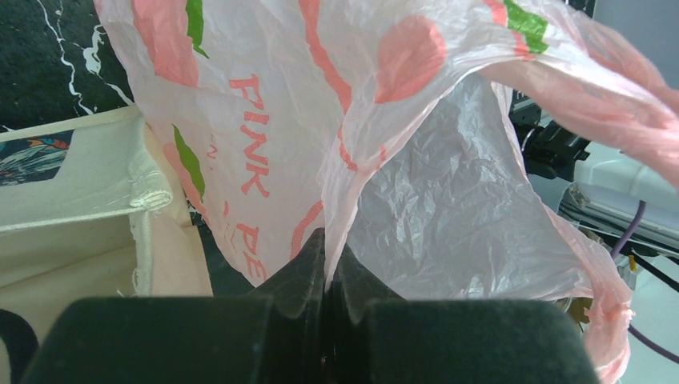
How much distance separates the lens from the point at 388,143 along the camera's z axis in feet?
0.397

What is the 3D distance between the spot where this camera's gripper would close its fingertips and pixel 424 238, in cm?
19.8

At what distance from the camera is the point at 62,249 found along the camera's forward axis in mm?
321

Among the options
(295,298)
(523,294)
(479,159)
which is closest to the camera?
(295,298)

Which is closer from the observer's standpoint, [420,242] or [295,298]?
[295,298]

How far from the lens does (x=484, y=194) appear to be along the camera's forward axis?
1.024ft

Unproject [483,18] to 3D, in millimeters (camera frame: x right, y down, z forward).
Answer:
(55, -65, 126)

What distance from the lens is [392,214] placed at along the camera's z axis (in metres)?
0.343

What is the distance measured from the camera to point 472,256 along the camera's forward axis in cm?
30.1

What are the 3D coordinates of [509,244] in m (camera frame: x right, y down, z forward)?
(0.151, 0.042, 0.294)

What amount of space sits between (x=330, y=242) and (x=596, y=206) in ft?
2.859

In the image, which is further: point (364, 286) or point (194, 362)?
point (364, 286)

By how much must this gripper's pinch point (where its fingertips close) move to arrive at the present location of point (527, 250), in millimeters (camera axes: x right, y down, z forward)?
(164, 28, 137)

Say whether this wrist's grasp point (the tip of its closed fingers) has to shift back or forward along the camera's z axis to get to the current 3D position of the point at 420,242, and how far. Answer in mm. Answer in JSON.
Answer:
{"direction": "forward", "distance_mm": 176}

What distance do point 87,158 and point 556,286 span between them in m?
0.342

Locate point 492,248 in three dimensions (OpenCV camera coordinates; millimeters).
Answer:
(138, 46, 298)

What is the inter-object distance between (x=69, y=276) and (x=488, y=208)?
1.333 ft

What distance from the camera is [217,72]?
7.77 inches

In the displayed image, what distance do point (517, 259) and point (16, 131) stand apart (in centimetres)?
42.3

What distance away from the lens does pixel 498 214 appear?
30.5 centimetres

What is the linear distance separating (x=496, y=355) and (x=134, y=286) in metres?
0.404

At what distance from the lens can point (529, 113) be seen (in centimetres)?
60.1

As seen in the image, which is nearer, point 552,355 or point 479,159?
point 552,355

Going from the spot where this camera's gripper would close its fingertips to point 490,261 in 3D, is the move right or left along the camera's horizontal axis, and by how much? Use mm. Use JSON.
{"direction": "right", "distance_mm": 137}

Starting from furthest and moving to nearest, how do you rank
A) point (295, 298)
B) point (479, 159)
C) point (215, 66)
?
point (479, 159), point (215, 66), point (295, 298)

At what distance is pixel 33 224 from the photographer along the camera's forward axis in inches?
5.40

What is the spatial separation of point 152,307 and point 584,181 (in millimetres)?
553
